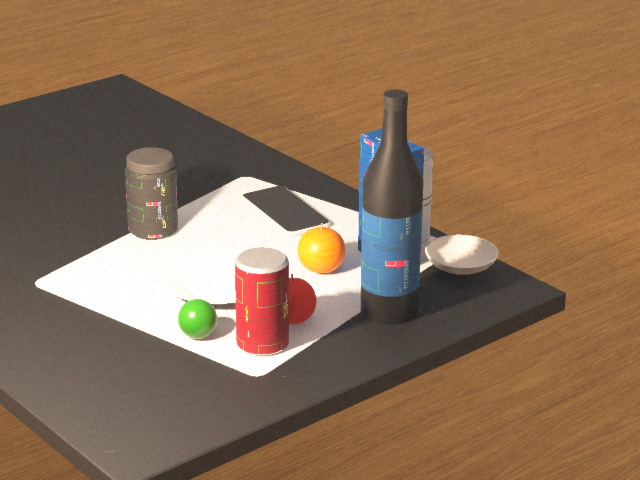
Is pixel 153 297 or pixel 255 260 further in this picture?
pixel 153 297

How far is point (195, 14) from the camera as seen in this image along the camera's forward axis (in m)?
5.332

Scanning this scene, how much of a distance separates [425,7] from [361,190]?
10.990 ft

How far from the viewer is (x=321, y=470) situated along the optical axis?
9.655ft

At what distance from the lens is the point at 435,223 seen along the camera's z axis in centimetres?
389.3

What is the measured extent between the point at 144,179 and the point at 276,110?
239.3 cm

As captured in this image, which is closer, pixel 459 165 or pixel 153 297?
pixel 153 297

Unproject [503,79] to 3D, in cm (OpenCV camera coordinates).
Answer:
(55.9, -48.9, 479.6)

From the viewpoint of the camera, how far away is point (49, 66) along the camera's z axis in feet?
15.979

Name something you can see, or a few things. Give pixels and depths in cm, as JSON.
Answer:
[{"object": "can", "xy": [262, 301], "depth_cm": 190.8}, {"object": "ball", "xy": [197, 318], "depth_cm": 195.4}]

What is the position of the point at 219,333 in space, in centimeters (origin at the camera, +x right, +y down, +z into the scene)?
(-12.8, 11.9, 199.7)

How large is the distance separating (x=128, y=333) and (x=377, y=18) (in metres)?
3.448

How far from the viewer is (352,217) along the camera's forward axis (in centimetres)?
230.4

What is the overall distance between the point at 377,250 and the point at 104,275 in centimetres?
39.8

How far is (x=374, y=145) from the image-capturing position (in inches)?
83.06

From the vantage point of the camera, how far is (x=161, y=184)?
86.33 inches

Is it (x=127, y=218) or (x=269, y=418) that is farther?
(x=127, y=218)

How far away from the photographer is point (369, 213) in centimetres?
196.8
